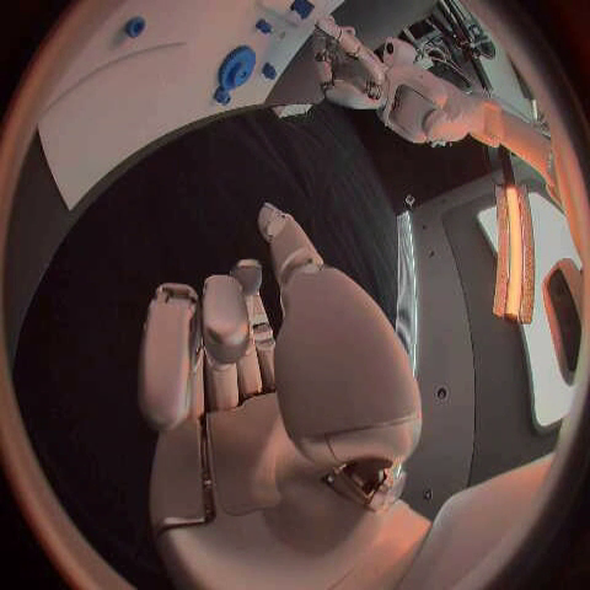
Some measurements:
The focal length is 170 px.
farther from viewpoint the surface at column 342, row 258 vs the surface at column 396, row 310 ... The surface at column 396, row 310
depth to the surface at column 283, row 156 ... 84 cm
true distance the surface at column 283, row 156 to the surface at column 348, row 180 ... 78 cm
